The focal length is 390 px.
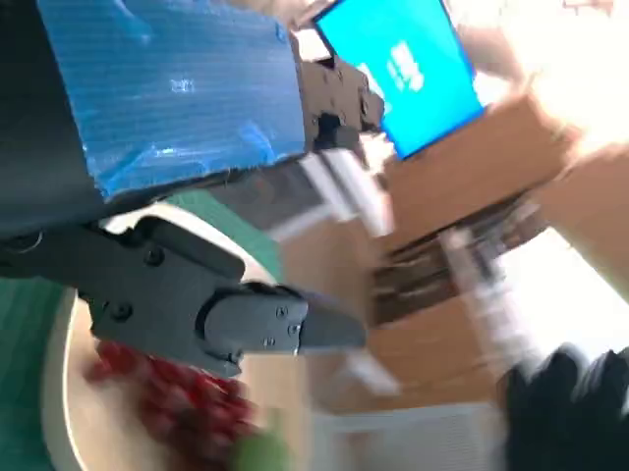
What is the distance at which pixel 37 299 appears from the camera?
257mm

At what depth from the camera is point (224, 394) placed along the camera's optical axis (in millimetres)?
306

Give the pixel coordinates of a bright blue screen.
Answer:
[403, 69]

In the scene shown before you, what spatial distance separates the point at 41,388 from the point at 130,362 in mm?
55

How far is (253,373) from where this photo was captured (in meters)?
0.368

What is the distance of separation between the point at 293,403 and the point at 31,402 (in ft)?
0.691

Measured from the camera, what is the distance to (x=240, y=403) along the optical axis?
0.312 metres

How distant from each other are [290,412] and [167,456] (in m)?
0.116

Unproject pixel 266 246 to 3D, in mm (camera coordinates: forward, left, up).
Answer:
(599, 72, -14)

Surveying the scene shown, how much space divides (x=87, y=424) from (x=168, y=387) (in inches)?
2.13

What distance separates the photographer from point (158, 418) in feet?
0.894

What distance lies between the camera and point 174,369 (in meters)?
0.295

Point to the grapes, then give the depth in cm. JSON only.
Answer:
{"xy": [167, 396], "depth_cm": 27.5}

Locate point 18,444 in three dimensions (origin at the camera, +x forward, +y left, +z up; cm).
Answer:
(20.9, 16.1, -11.3)

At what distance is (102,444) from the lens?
0.243 meters

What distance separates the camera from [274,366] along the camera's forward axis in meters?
0.380
